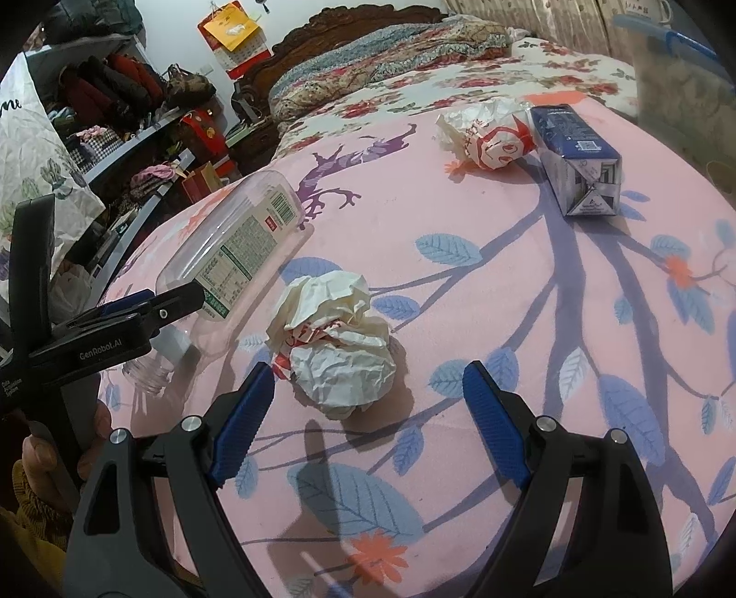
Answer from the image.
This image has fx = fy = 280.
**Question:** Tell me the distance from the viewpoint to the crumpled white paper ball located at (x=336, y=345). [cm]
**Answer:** 11.2 cm

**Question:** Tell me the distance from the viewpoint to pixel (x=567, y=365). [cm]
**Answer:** 10.5 cm

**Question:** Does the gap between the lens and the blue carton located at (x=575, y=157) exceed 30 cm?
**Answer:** no

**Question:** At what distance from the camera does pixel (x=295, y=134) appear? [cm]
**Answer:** 87.4 cm

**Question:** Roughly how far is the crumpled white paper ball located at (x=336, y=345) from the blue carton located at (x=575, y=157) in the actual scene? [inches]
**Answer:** 6.7 in

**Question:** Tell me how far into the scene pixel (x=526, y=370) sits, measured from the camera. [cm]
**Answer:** 11.3 cm

